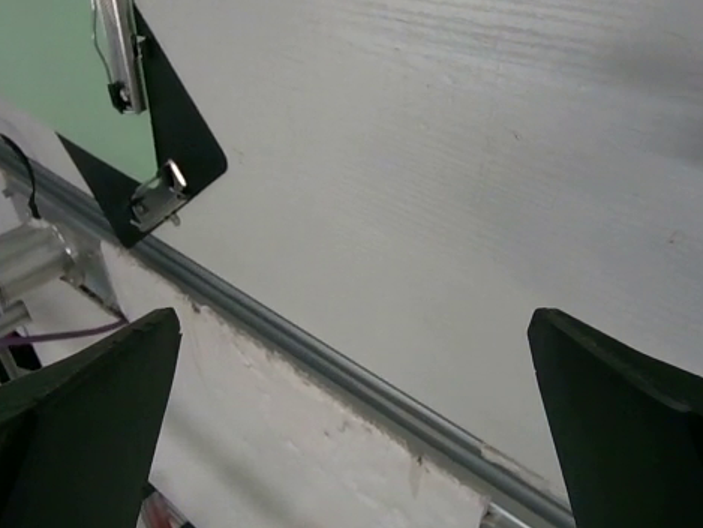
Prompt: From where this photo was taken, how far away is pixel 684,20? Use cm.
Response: Roughly 16.0 centimeters from the viewpoint.

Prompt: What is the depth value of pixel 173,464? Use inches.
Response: Depth: 30.5 inches.

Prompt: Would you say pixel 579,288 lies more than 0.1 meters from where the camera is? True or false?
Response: True.

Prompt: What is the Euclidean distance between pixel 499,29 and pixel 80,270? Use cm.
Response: 55.1 centimeters

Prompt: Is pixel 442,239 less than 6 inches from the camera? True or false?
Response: False.

